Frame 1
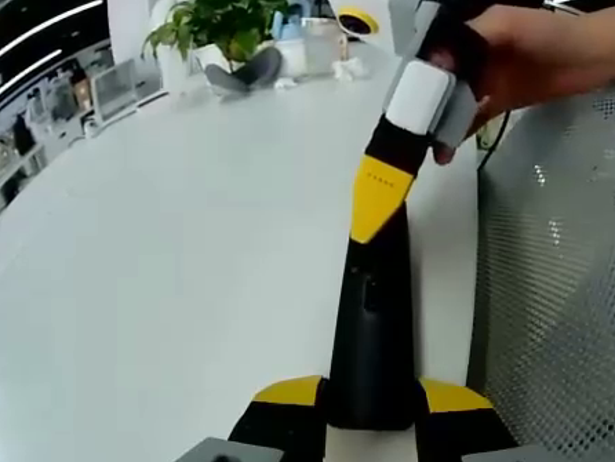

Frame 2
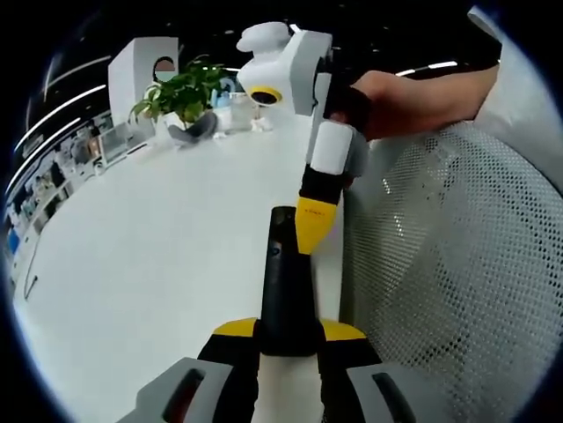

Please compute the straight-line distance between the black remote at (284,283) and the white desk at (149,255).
16.0 centimeters
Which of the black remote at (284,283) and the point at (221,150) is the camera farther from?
The point at (221,150)
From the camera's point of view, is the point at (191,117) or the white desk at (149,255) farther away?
The point at (191,117)
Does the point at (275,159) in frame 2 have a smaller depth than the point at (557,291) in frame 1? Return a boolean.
False
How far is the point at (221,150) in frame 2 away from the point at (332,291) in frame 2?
41.1 centimeters
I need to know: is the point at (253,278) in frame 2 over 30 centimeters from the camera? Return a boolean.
False
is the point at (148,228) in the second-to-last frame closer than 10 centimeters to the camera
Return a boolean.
False
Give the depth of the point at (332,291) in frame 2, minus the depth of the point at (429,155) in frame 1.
-12.1 centimeters
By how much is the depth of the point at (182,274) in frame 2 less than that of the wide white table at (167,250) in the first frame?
6.5 centimeters
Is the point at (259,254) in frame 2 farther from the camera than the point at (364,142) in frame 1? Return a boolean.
False
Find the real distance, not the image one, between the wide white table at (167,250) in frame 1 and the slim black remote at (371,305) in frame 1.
16.7 centimeters
